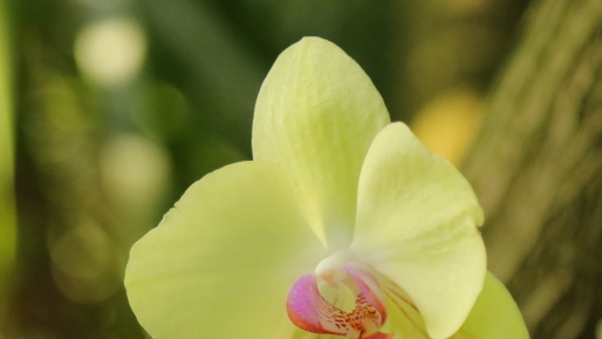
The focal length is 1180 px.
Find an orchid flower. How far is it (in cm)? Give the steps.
Location: (326, 260)
Edges: (143, 239), (506, 290)
Apparent size = √((506 − 143)² + (290 − 239)²) = 367 px
Physical size ≈ 7.9 cm
Depth = focal length × physical size ÷ apparent size = 1180 × 7.9 ÷ 367 = 25.4 cm
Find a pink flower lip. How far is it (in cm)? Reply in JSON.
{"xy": [342, 324], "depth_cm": 25.1}
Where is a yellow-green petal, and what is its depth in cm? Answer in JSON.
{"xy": [223, 270], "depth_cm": 25.6}
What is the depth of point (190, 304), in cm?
25.2
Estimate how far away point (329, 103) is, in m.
0.26
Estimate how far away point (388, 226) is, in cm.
25.1
